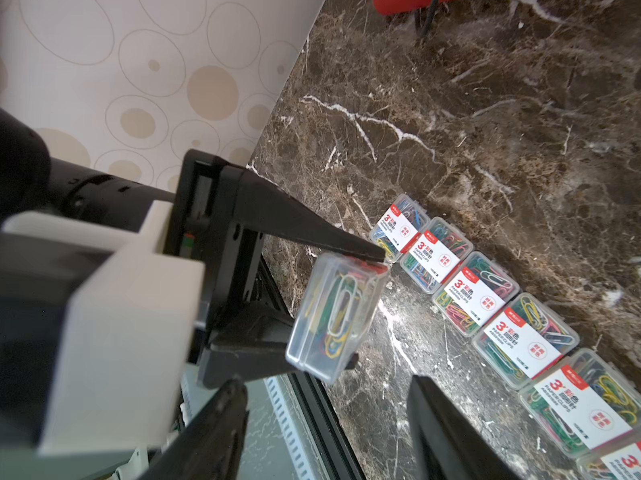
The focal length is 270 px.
How far does the point at <366, 258> lie from the point of view of this shot? Give it in cm. Number only. -> 12.9
How far off is the point at <366, 53> from whoever took this picture? Give it in cm. Number only. -> 41.9
distance from the point at <273, 186> to the point at <628, 268>? Give it in cm. Number only. -> 28.7
When you look at this photo, can you tell me which of the two, the point at <309, 99> or the point at <628, 268>, is positioned farther away from the camera that took it? -> point at <309, 99>
